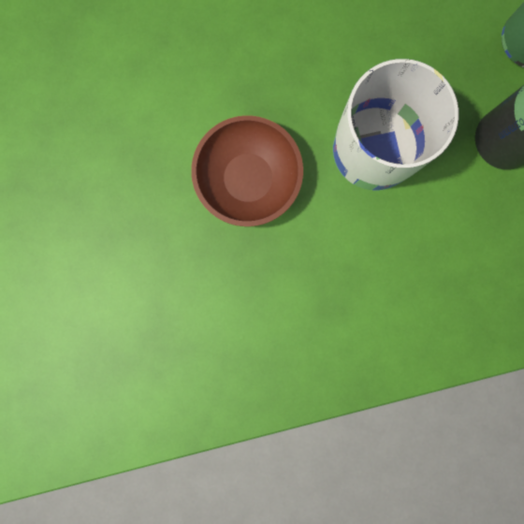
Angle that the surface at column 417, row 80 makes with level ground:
90 degrees
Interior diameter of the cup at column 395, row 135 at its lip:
7.0 cm
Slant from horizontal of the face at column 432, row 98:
90 degrees
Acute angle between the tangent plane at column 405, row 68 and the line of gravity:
0 degrees
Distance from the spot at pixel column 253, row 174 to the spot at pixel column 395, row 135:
12.4 cm
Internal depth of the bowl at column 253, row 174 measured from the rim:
2.6 cm
